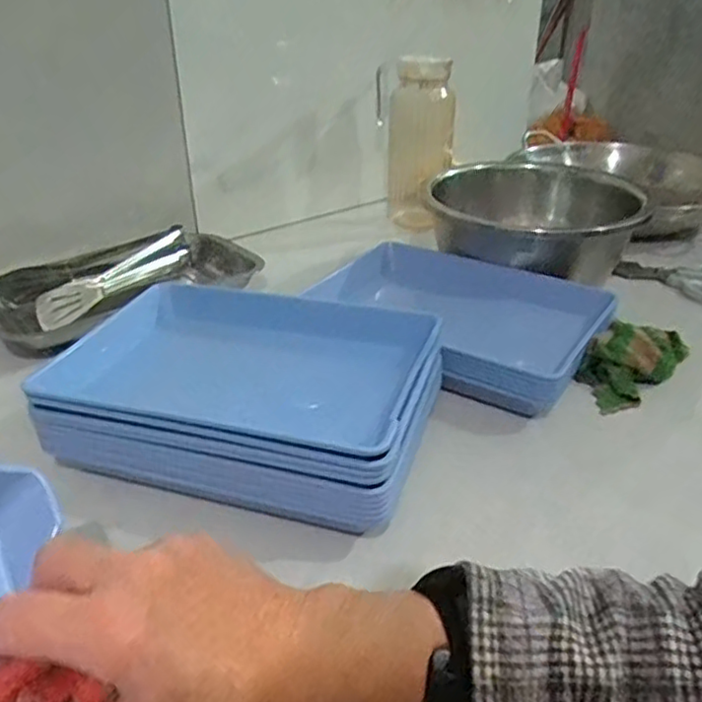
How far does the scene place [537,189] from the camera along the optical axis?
73.5 cm

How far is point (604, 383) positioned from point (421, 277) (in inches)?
8.52

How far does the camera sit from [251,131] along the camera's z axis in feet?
2.866

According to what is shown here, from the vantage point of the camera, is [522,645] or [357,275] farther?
[357,275]

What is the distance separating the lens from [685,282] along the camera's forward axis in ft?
2.238

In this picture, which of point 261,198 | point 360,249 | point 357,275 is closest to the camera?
point 357,275

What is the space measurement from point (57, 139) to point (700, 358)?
750mm

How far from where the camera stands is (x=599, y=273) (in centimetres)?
72.6

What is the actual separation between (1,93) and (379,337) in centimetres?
50.3

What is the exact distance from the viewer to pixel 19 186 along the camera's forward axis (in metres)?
0.744

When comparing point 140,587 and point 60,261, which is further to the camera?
point 60,261

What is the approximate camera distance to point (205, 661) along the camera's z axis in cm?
25.5

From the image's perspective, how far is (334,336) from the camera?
56.5 centimetres

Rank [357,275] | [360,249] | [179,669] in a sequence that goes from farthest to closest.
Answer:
[360,249] → [357,275] → [179,669]

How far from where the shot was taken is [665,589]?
296 mm

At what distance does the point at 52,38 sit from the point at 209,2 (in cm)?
17.9

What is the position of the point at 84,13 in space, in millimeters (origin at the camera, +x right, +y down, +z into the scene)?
(-292, -369, 732)

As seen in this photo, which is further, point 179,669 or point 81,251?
point 81,251

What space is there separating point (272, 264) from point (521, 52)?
796 millimetres

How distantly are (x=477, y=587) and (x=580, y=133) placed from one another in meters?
1.175

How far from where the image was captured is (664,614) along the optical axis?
28.2 cm

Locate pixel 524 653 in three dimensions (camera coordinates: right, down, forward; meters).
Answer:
(0.069, 0.121, 0.268)

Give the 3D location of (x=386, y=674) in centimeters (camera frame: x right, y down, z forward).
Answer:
(1.4, 12.8, 26.5)
